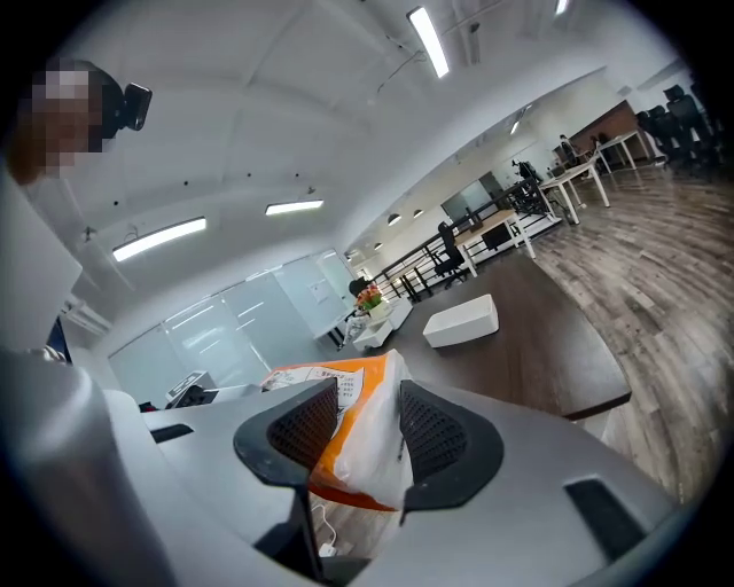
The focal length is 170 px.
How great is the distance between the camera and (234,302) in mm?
2620

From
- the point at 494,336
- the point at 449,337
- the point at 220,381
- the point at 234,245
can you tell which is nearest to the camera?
the point at 494,336

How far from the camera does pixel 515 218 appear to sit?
1766 mm

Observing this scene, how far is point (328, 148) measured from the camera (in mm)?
2741

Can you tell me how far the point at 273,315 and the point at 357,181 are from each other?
3.593 meters

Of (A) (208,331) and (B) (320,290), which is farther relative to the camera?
(B) (320,290)

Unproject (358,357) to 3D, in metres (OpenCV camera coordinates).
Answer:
(-0.048, 0.306, 0.848)

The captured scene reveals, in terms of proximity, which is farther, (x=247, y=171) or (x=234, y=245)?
(x=234, y=245)

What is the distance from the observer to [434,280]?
411.5 cm

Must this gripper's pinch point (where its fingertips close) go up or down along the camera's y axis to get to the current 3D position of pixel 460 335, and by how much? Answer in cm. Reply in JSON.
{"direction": "down", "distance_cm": 5.5}

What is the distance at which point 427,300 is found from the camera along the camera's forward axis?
39.51 inches

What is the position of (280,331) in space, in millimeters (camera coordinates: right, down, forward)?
(-1595, 644, 2935)

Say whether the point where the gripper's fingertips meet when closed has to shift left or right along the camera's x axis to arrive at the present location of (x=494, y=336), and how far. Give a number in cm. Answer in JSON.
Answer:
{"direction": "right", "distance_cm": 33.0}

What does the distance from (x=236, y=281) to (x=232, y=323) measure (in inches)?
31.99

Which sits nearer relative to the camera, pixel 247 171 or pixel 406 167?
pixel 247 171

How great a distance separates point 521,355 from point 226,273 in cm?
385.0

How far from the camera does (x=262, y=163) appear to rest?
2197 millimetres

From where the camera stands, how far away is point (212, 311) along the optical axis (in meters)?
2.334

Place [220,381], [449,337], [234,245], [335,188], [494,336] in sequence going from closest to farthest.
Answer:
[494,336], [449,337], [220,381], [234,245], [335,188]

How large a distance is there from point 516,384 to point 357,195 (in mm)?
4600

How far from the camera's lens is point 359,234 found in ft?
14.305

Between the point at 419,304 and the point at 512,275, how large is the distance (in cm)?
55.6

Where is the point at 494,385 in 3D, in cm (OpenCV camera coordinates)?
(24.1, 16.9, 26.5)

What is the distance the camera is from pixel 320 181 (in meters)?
3.449

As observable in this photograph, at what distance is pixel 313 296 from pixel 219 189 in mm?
2695

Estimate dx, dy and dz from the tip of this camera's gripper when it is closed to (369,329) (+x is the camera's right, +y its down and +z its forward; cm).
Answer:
(1.8, 13.7, 87.9)

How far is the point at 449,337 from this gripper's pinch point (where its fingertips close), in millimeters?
440
